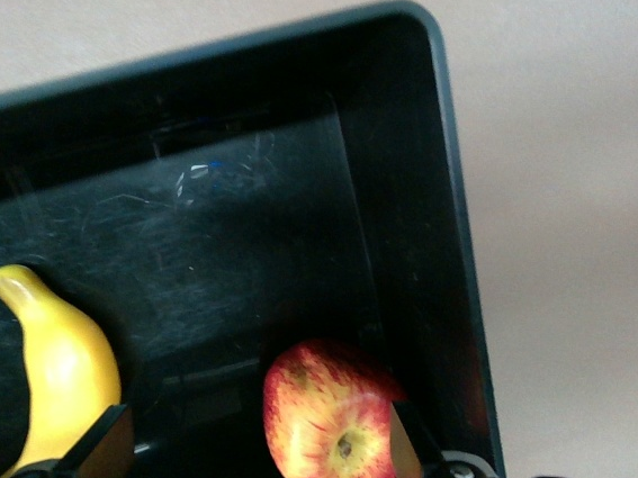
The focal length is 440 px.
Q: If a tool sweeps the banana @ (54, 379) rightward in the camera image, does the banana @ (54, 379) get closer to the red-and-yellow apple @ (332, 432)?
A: yes
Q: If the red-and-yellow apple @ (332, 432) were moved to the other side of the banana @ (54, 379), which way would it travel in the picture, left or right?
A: left
